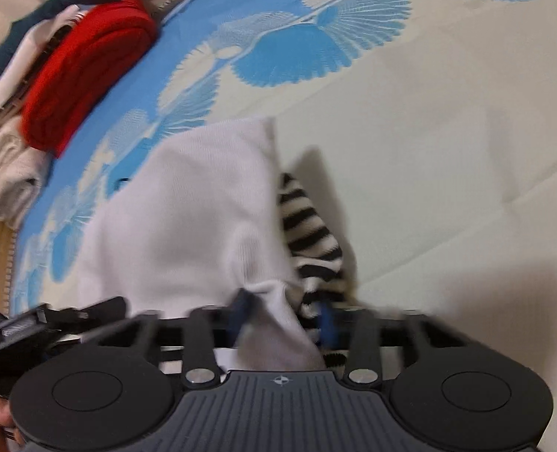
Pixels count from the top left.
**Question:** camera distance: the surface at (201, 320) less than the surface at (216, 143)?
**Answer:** yes

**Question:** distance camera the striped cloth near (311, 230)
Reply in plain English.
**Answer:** It's about 0.164 m away.

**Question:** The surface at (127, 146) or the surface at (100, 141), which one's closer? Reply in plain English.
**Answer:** The surface at (127, 146).

